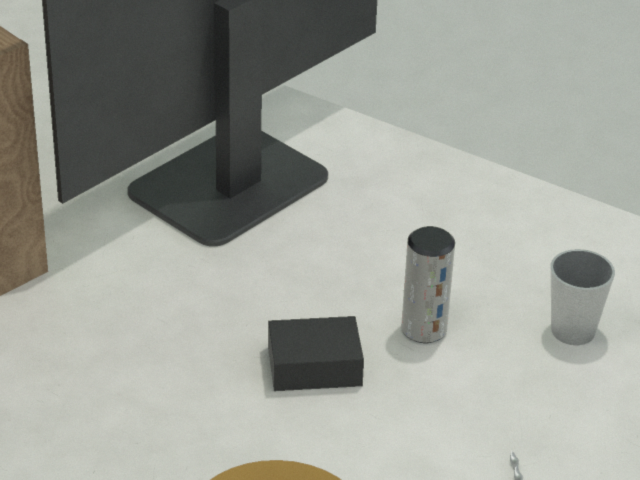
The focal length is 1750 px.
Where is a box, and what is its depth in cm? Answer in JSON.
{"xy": [315, 353], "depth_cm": 191.5}
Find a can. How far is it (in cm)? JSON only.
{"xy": [427, 284], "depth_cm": 193.6}
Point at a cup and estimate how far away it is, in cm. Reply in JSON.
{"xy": [578, 294], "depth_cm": 194.0}
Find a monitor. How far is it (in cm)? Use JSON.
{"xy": [183, 85], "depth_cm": 206.1}
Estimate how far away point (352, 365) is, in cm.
191.2
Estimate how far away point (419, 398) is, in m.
1.921
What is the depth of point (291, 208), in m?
2.190
